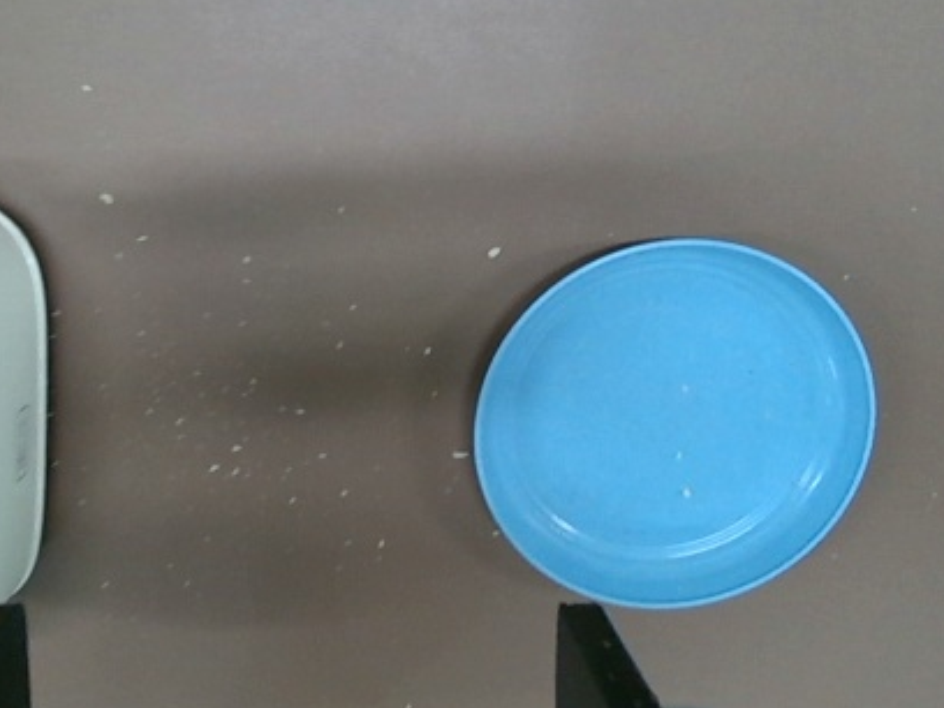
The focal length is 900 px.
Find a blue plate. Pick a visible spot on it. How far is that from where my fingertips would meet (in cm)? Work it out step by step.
Where the fingertips would meet: pixel (296, 622), depth ≈ 16.4 cm
Blue plate: pixel (676, 433), depth ≈ 46.6 cm
Ahead = object depth − fingertip depth = 46.6 − 16.4 = 30.2 cm
Right of the fingertips ≈ 17.9 cm
Down from the fingertips ≈ 1.6 cm
Straight-line distance = √(ahead² + right² + down²) = √(30.2² + 17.9² + 1.6²) = 35.1 cm
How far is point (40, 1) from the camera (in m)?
0.429
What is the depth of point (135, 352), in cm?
47.0
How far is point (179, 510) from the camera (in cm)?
49.2
